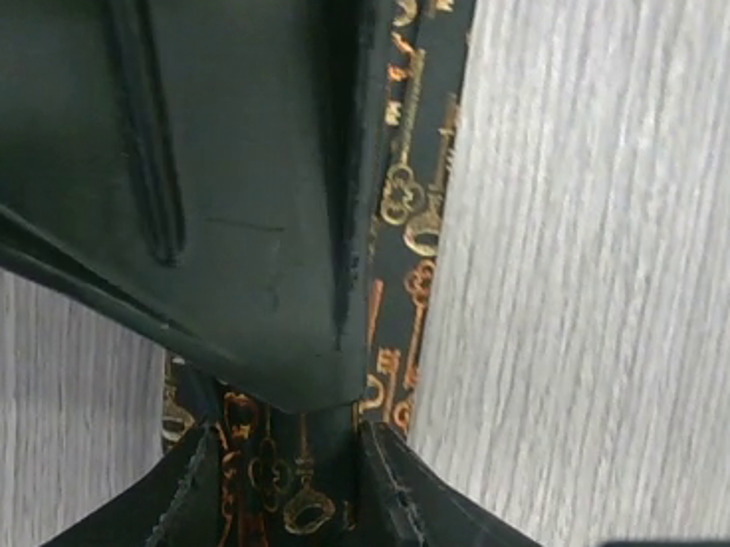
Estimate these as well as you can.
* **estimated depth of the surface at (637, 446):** 18.8 centimetres
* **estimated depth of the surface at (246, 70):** 8.4 centimetres
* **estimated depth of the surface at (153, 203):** 8.9 centimetres
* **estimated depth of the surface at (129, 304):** 9.3 centimetres
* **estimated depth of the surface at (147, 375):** 18.0 centimetres
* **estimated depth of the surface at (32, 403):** 18.0 centimetres
